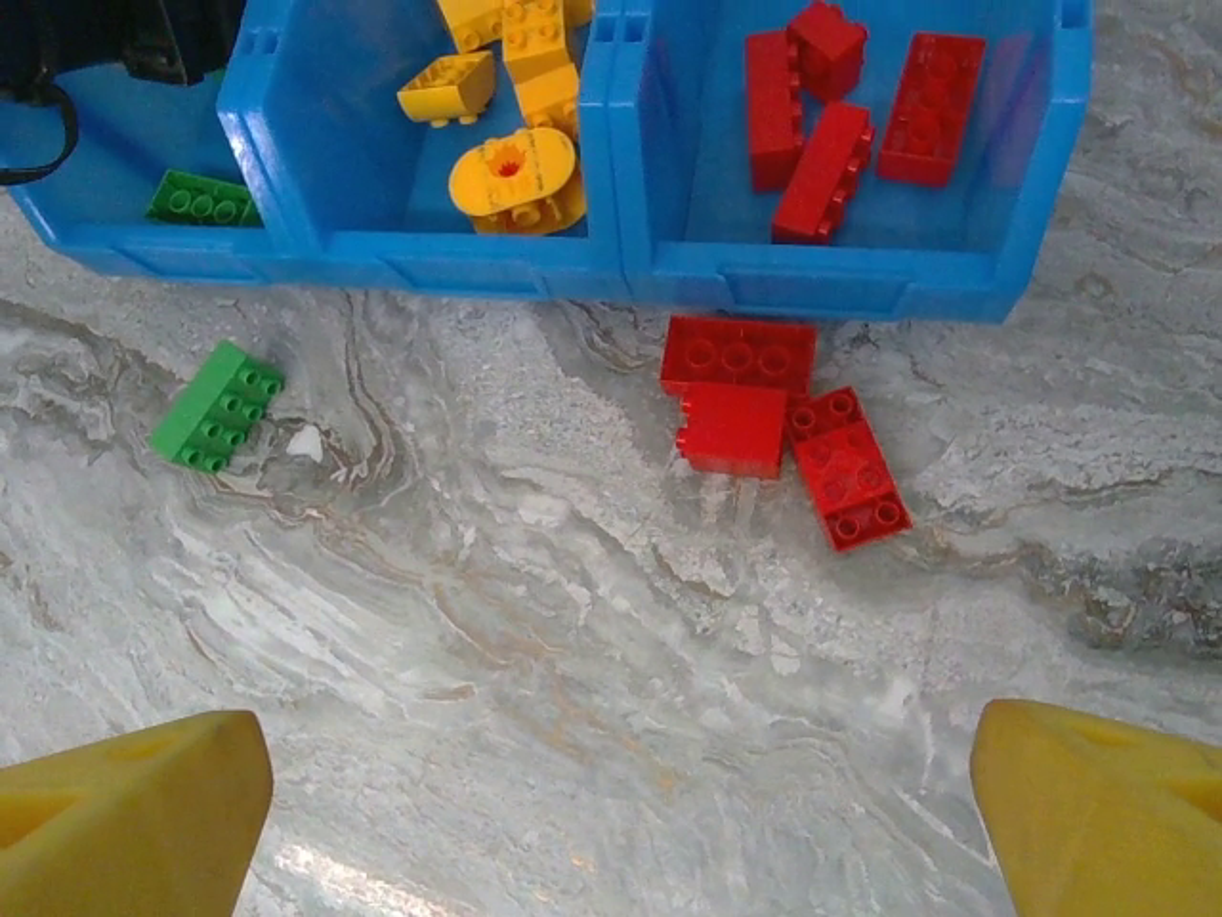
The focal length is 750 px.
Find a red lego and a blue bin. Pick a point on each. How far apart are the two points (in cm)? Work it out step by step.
Red lego: at (927, 125), depth ≈ 32.8 cm
Blue bin: at (346, 176), depth ≈ 34.4 cm
Gap in the image plane ≈ 26.3 cm
Depth gap = 34.4 - 32.8 = 1.6 cm
Total distance = sqrt(gap in the image plane^2 + depth gap^2) = sqrt(26.3^2 + 1.6^2) = 26.3 cm
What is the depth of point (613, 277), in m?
0.314
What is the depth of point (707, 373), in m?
0.327
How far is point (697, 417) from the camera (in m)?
0.310
